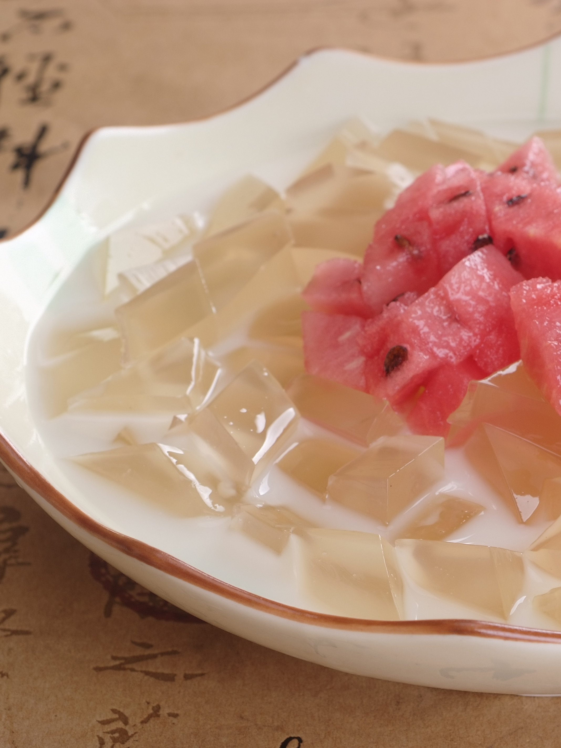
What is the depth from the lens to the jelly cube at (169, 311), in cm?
62.6
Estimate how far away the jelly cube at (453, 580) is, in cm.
58.9
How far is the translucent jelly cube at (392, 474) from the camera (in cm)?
56.8
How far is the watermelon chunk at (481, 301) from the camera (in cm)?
63.4
